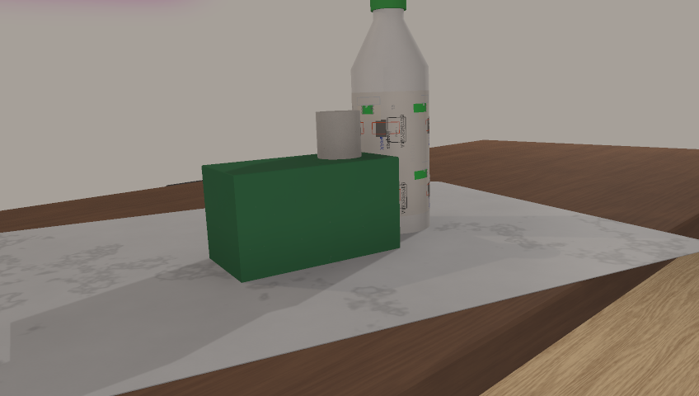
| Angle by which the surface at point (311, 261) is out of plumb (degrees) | 0 |
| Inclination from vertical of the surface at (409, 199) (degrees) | 0 |
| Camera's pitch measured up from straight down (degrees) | 79 |
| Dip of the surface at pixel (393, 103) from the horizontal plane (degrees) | 90 |
